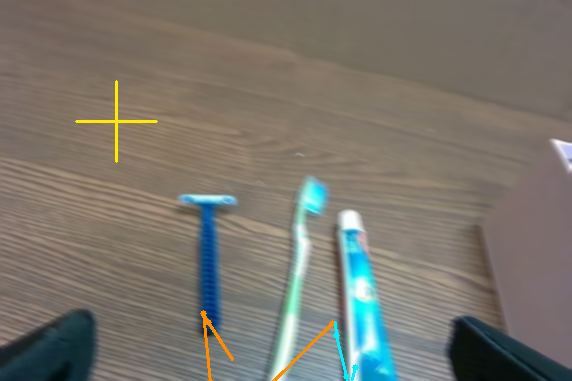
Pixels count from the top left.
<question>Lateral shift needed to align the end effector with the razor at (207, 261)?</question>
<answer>left: 49 millimeters</answer>
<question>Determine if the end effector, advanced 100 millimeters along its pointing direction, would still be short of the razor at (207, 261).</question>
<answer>yes</answer>
